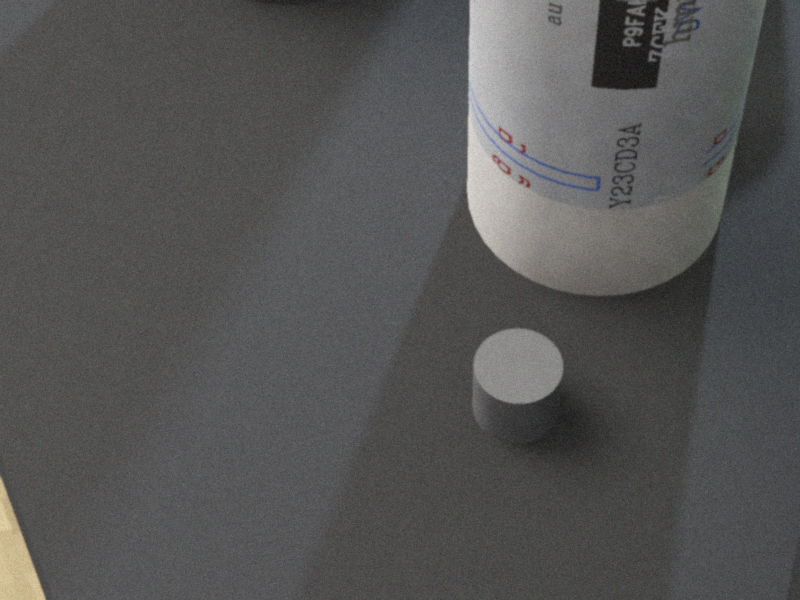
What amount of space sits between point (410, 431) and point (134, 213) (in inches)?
4.43

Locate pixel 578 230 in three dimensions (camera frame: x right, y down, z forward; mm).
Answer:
(49, -19, 480)

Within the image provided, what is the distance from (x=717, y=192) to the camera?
491 millimetres

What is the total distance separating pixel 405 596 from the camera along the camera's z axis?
17.75 inches

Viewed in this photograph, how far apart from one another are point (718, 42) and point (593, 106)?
34 mm

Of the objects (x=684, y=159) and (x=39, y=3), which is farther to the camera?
(x=39, y=3)

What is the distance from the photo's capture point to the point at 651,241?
48.6cm

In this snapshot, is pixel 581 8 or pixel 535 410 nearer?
pixel 581 8

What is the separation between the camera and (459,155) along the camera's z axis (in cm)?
53.5

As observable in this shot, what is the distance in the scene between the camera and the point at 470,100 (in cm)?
48.5

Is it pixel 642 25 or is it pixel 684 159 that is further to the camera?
pixel 684 159

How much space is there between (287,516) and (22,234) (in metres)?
0.13

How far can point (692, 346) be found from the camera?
0.49 metres

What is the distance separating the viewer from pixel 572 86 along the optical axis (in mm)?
434

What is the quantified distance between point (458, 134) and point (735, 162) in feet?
0.28

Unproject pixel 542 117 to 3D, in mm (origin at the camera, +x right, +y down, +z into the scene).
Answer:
(36, -47, 449)

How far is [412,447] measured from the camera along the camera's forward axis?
0.48 metres

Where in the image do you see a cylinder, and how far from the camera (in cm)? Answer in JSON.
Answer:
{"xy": [517, 385], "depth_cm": 46.3}
